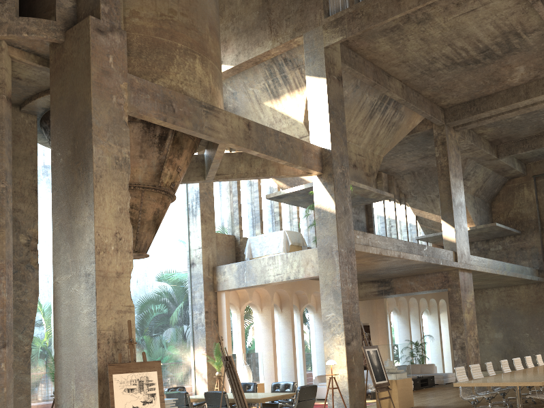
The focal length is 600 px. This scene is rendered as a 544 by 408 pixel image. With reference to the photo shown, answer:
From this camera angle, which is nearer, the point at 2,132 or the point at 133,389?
the point at 133,389

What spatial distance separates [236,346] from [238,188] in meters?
37.6

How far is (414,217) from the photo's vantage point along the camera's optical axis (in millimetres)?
27409

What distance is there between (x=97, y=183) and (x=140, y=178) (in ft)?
10.9

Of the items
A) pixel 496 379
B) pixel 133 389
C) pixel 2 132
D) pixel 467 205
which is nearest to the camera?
pixel 133 389

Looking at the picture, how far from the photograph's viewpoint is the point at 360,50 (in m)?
16.6

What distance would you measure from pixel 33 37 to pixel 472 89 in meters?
14.1

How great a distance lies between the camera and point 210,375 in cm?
1615

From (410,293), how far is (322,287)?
7.81 m

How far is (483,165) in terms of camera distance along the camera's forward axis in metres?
25.6

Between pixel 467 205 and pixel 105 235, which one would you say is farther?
pixel 467 205

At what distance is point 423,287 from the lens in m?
20.1

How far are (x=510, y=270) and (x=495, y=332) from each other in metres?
5.00

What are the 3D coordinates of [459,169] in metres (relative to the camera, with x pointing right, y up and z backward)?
(6.52, 1.19, -20.95)

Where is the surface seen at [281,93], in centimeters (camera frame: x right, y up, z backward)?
(28, 303, -1708)

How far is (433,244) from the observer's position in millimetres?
28896

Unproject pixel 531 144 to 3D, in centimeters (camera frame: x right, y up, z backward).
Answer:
(1033, 236, -2397)

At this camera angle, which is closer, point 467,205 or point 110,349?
point 110,349

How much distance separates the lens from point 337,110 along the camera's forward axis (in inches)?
590

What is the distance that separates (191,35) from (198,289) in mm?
7341

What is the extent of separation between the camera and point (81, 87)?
8960mm

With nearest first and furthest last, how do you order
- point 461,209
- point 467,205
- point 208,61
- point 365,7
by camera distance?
point 208,61 < point 365,7 < point 461,209 < point 467,205

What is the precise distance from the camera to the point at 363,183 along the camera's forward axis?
749 inches
